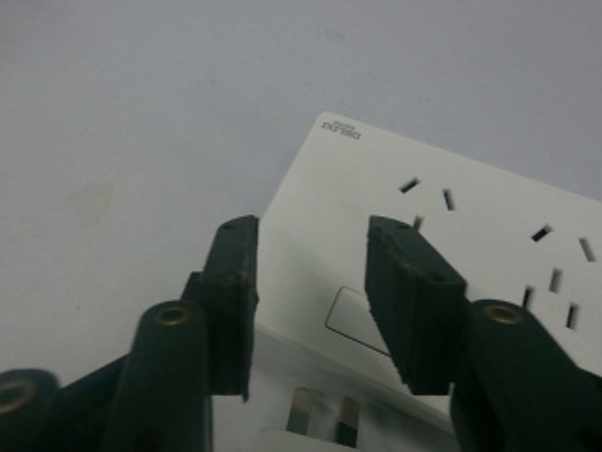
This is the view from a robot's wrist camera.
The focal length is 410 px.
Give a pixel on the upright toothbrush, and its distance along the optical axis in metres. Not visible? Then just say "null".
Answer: null
